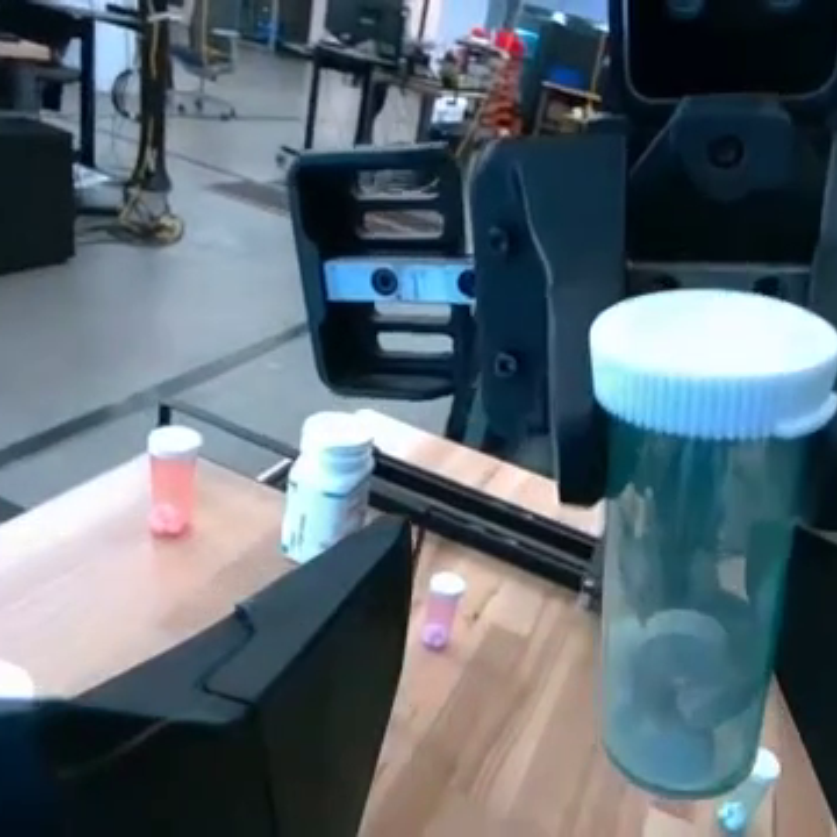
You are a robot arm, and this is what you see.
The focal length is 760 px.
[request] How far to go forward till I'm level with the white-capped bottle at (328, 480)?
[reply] Around 28.8 centimetres to go.
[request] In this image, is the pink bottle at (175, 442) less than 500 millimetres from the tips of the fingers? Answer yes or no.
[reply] yes
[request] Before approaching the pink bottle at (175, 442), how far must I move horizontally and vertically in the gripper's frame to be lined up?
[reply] Move the gripper 20.9 centimetres left and 9.8 centimetres down.
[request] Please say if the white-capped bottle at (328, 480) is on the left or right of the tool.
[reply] Left for the white-capped bottle at (328, 480).
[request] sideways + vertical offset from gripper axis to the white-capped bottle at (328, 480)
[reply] It's 12.2 centimetres left and 11.7 centimetres down.
